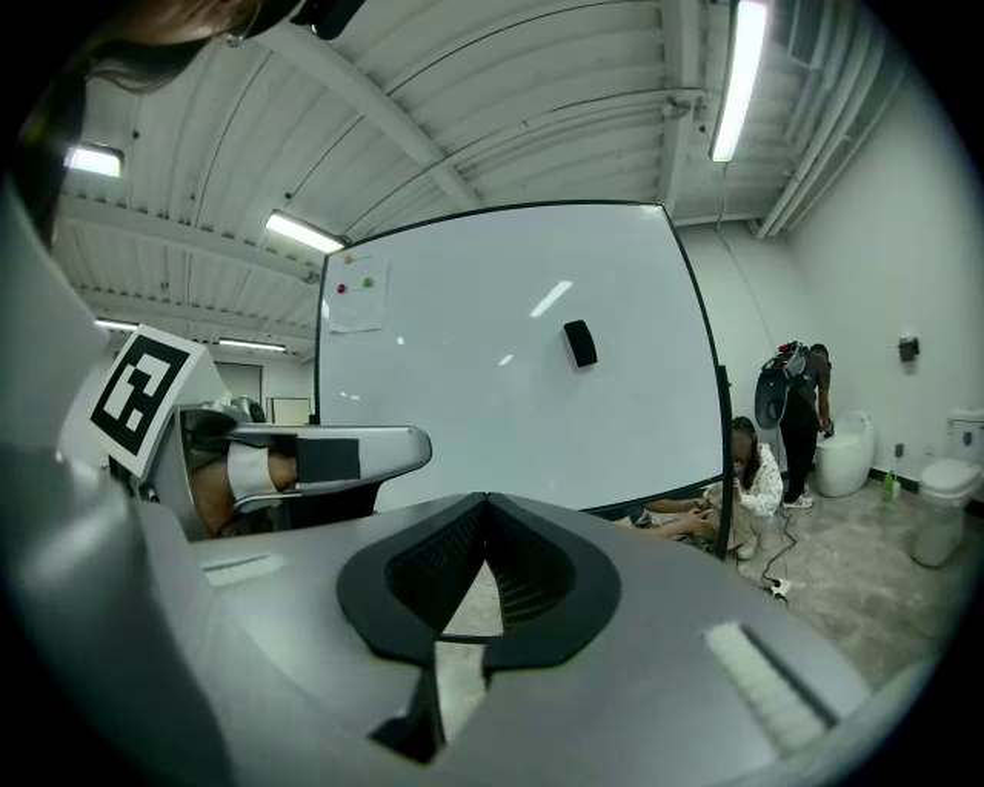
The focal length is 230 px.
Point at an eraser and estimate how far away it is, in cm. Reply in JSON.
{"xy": [581, 345], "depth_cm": 48.9}
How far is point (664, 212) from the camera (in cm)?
50.4
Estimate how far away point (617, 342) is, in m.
0.501
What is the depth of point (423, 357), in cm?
53.2
